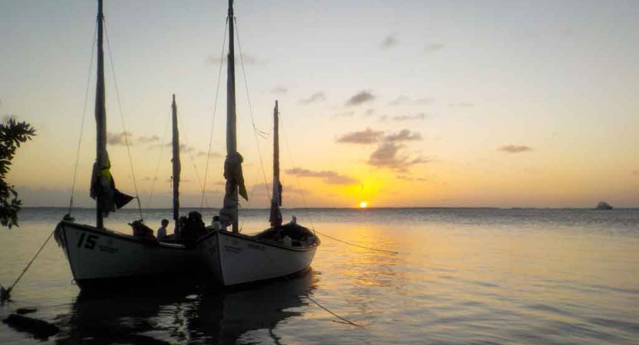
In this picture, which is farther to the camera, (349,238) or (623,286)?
(349,238)

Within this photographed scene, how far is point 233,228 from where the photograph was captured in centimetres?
2070

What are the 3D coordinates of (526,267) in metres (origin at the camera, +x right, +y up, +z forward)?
(10.63, -4.90, 25.69)

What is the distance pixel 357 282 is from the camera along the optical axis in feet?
71.4

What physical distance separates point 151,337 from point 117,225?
6200 centimetres

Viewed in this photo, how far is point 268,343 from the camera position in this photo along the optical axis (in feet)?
39.3

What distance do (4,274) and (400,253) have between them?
75.0 ft

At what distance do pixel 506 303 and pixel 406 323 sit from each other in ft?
15.2

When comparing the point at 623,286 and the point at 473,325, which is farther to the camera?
the point at 623,286

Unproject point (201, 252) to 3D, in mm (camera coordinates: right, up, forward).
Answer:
(-4658, -3161, 19734)

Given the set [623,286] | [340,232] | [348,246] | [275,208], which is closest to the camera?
[623,286]

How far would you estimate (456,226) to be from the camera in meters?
72.1

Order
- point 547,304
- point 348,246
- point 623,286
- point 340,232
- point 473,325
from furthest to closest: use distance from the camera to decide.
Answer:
point 340,232 > point 348,246 > point 623,286 > point 547,304 > point 473,325

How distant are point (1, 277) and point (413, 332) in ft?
59.4

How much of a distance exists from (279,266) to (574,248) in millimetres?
25279

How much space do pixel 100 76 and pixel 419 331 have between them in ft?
48.3

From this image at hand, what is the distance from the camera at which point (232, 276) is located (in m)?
18.3

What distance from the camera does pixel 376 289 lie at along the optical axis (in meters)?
20.0

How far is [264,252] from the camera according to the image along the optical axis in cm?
1952

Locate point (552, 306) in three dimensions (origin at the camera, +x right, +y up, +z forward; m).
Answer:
(7.64, -4.39, 16.41)

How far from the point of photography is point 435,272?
80.0 feet

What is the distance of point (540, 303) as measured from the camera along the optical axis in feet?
55.4

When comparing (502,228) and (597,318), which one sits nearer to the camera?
(597,318)
